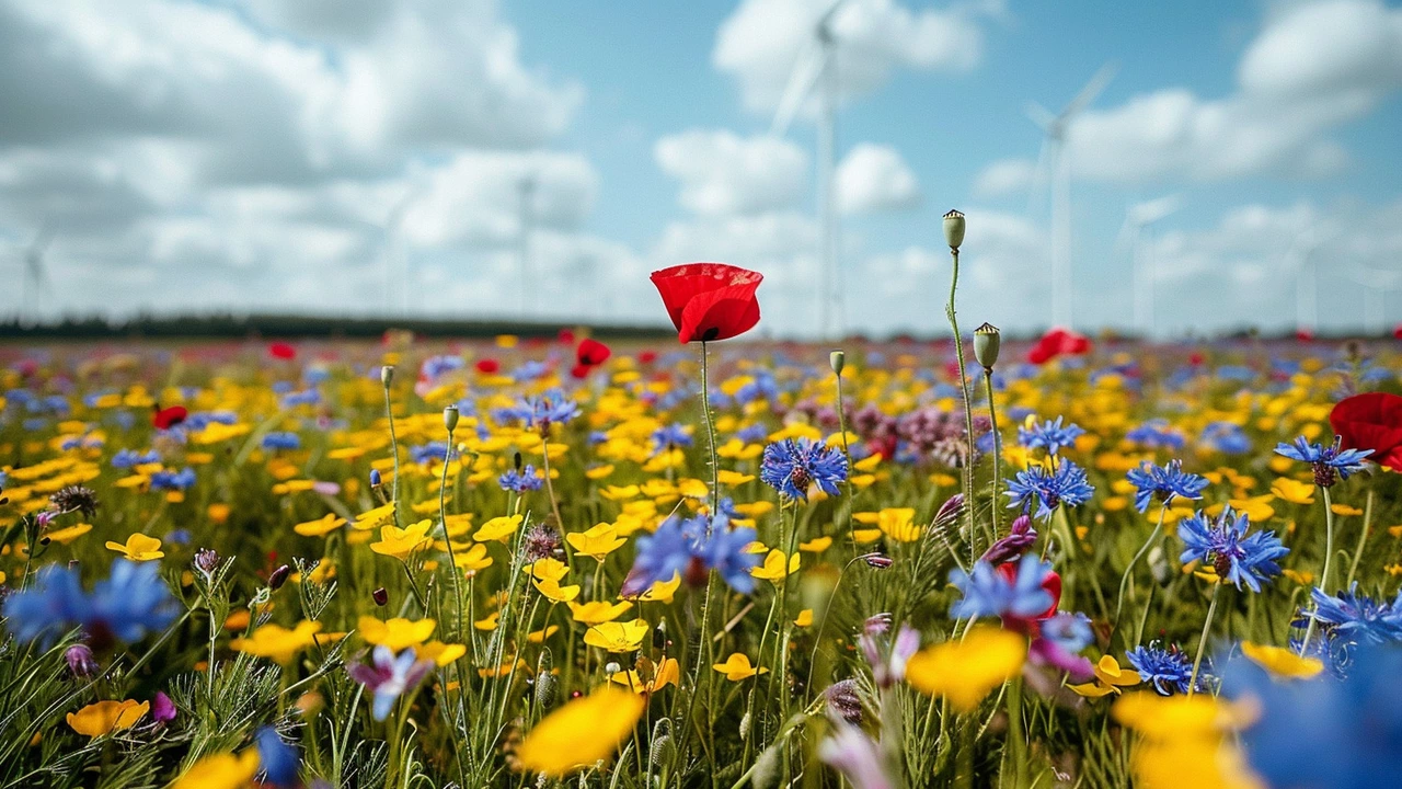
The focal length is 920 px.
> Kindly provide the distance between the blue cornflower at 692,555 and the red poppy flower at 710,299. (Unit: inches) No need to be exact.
7 inches.
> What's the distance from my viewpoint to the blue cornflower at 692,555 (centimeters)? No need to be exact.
31 centimeters.
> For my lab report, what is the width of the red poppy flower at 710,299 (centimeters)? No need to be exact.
5 centimeters.
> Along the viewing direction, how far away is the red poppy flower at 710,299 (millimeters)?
454 millimeters.
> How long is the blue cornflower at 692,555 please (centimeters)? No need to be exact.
4 centimeters.
